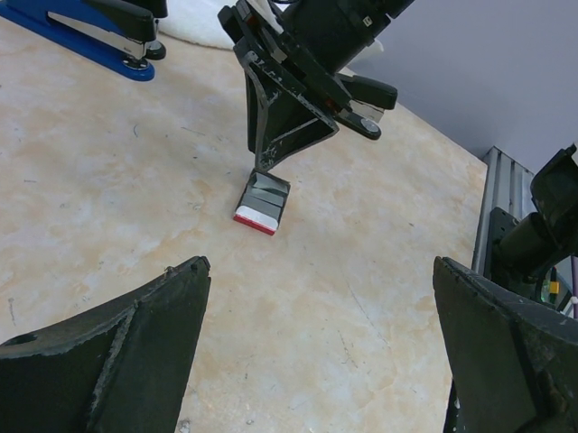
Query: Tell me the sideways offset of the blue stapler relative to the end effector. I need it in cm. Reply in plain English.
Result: For the blue stapler: 21.3 centimetres left.
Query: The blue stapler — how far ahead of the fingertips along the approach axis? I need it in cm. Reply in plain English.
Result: About 30.5 centimetres, forward only.
